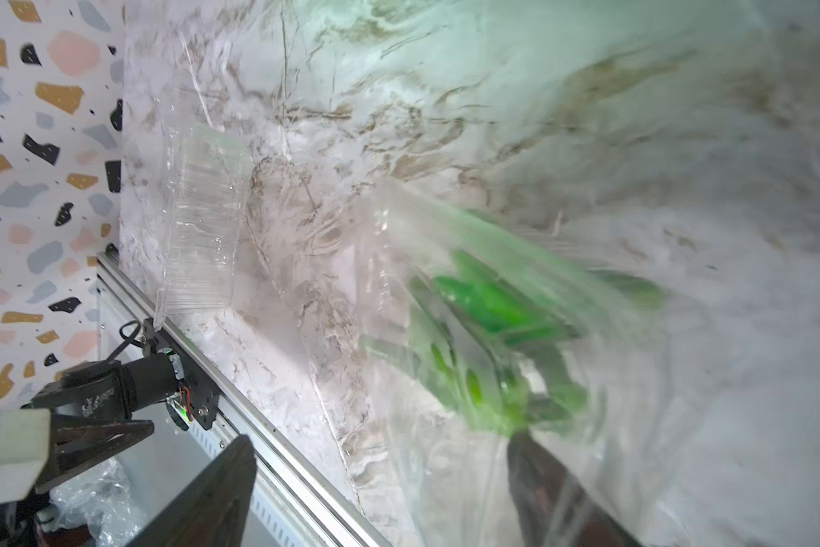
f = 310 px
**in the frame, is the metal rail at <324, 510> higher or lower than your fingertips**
Lower.

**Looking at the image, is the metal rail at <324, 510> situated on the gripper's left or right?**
Left.

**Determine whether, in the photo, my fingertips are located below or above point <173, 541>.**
Above.

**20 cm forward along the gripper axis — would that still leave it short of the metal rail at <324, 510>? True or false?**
False.

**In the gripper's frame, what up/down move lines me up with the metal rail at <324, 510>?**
Down by 27.8 cm.

